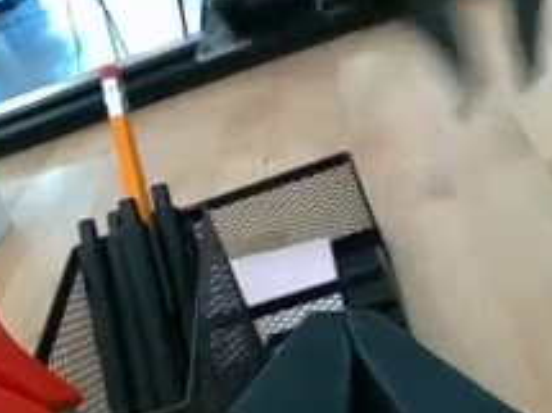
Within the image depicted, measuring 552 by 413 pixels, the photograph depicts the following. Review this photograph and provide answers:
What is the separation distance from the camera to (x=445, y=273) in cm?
37.2

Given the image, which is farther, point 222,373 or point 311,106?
point 311,106

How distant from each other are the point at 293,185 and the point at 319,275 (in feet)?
0.17

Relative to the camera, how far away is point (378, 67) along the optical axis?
60.5cm

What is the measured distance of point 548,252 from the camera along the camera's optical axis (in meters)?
0.36

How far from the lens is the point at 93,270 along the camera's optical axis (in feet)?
0.92

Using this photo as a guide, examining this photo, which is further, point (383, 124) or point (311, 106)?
point (311, 106)

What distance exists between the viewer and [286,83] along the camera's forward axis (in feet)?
2.11

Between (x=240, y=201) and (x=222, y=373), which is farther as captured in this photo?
(x=240, y=201)

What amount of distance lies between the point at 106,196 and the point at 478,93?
262 mm

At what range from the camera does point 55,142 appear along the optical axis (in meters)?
0.73

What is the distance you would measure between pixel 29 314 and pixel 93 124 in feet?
0.95

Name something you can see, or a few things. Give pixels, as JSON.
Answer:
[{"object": "black mesh organizer", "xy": [258, 237]}, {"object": "orange pencil", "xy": [121, 132]}]

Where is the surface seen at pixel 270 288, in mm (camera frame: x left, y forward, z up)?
(3, 378, -37)

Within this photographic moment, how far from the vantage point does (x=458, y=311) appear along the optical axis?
1.140ft

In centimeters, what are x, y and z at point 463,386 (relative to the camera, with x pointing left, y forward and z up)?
(-1.8, 8.2, -1.8)

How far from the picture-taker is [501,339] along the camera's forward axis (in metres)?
0.32

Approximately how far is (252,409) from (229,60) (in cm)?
64.5
